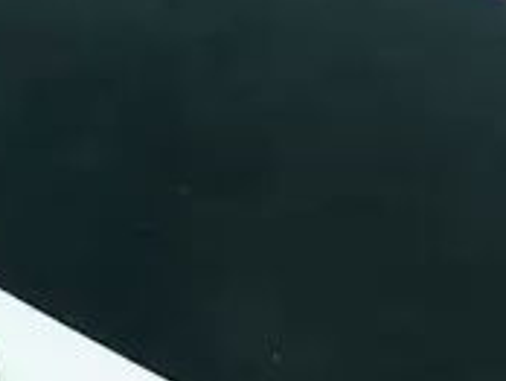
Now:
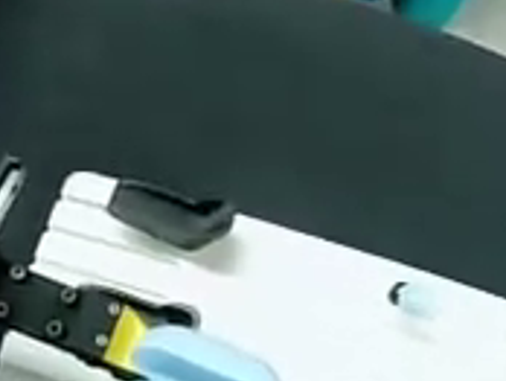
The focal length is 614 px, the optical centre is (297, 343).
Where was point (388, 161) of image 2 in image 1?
[88, 70]
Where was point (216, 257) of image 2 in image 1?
out of view
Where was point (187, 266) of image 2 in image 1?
out of view
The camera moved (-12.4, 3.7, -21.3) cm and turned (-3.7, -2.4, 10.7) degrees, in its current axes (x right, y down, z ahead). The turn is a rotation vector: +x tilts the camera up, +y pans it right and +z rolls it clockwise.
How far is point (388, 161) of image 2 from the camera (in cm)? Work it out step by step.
Match in image 1: (88, 70)
Lens distortion: too large to triangulate
Depth by eye ≈ 36.7 cm
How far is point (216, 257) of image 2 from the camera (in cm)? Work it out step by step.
Match in image 1: out of view, so can't triangulate
Depth by eye ≈ 33.0 cm
